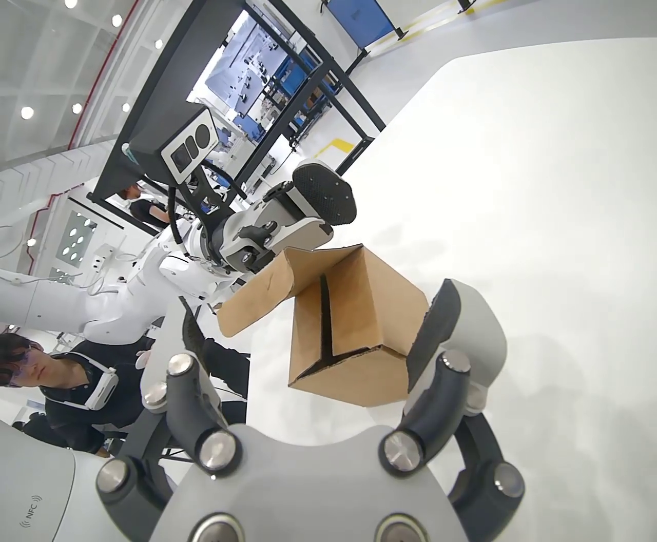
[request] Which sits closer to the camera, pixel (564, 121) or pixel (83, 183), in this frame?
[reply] pixel (564, 121)
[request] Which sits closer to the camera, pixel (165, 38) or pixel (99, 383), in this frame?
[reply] pixel (99, 383)
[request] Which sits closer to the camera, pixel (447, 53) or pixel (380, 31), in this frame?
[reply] pixel (447, 53)
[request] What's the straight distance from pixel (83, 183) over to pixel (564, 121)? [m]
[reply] 6.97
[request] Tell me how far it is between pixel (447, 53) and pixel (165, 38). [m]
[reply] 5.78
